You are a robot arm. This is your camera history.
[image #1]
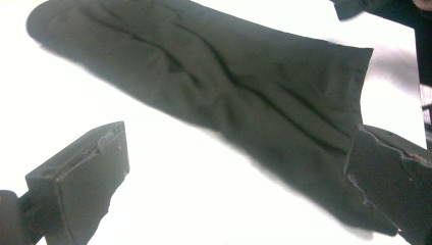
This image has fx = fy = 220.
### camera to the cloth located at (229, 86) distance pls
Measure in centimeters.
The depth is 22.1 cm.

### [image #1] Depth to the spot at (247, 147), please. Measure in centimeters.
That's 18.5 cm.

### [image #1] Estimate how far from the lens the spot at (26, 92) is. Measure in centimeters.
19.6 cm from the camera.

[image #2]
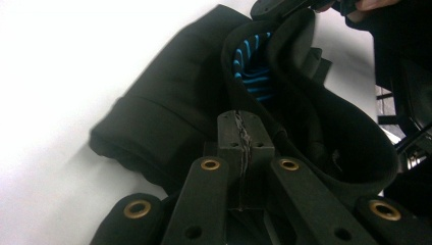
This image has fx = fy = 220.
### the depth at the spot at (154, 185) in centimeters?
Roughly 13.2 cm from the viewpoint.

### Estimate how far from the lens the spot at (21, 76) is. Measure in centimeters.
It's about 14.2 cm away.

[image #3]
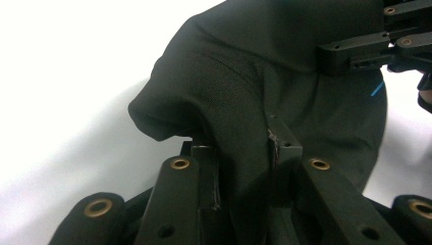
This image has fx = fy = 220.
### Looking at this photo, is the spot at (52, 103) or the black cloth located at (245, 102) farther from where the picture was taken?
the spot at (52, 103)

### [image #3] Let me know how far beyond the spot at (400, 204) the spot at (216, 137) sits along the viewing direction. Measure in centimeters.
Looks like 2.2 cm.

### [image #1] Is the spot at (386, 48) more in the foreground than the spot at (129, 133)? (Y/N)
N

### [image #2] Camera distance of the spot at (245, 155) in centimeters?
I'd say 8.2 cm.

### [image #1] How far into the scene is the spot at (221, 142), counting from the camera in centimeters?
18.5 cm.

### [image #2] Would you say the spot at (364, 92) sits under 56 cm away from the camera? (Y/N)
Y

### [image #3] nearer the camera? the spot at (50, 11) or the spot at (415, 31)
The closer one is the spot at (415, 31).

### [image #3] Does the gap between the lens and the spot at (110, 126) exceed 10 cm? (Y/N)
Y

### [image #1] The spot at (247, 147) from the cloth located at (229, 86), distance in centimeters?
That's roughly 6.9 cm.

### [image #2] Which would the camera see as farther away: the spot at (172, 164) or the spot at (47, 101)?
The spot at (47, 101), it's more distant.

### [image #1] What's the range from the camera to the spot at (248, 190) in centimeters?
It's roughly 16.3 cm from the lens.

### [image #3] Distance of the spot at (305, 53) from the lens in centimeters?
That's 15.6 cm.

